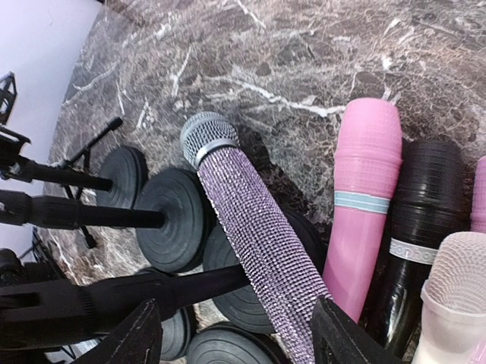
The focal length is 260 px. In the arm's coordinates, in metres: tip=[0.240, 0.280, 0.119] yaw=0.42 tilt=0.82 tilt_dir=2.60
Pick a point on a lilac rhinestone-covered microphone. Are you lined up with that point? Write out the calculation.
Lilac rhinestone-covered microphone: pixel (287, 283)
Going straight down, the gripper lands at: (281, 291)
Gap right in the image ≈ 0.003 m
Gap up in the image ≈ 0.004 m
Image right, in the arm's axes = (cos(yaw), sin(yaw)) = (cos(0.42), sin(0.42)) = (0.913, 0.408)
Image up, in the arm's axes = (-sin(yaw), cos(yaw)) = (-0.408, 0.913)
Move = gap right × image right + gap up × image up = 0.003 × (0.913, 0.408) + 0.004 × (-0.408, 0.913) = (0.001, 0.005) m
Goal = tip + move = (0.240, 0.280) + (0.001, 0.005) = (0.241, 0.285) m
Length of the move = √(0.001² + 0.005²) = 0.005 m
Lined up (within 0.02 m)? 0.005 < 0.02, so yes
